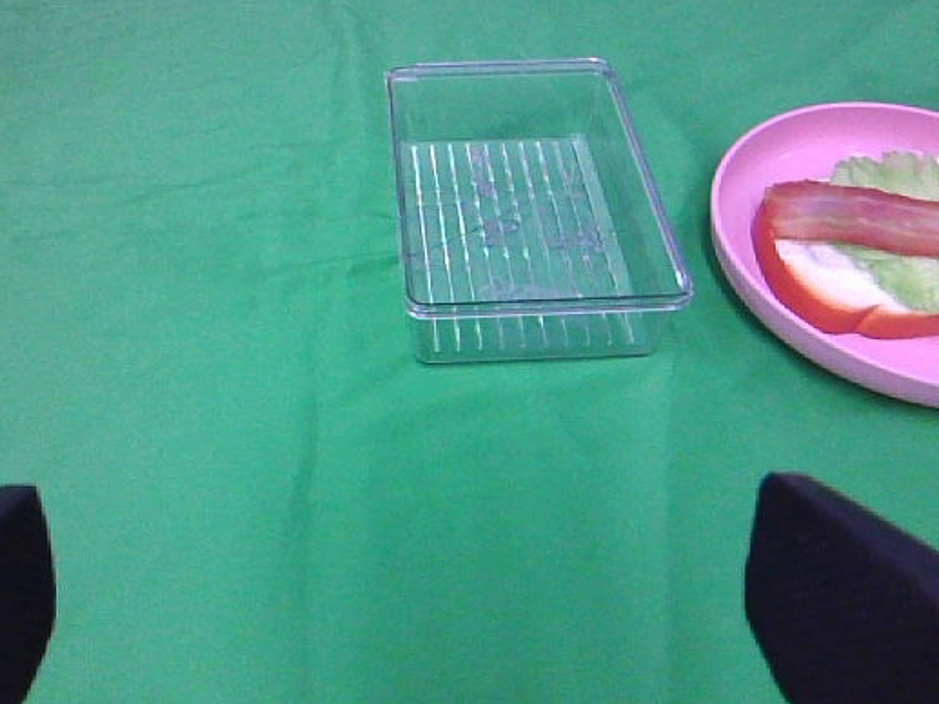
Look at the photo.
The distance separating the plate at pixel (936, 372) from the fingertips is 16.0 inches.
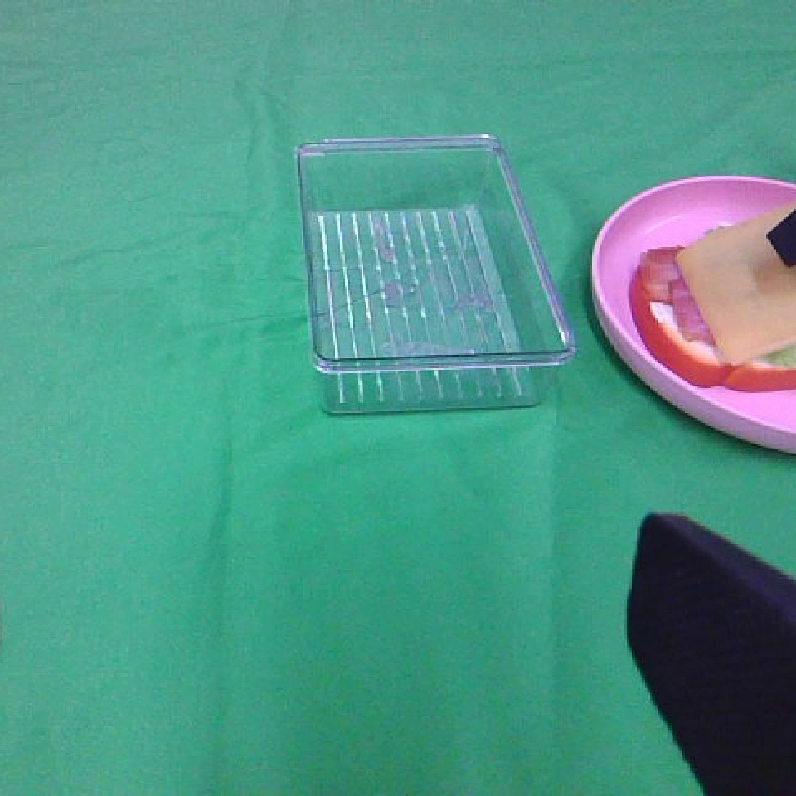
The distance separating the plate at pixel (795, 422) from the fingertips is 16.0 inches.
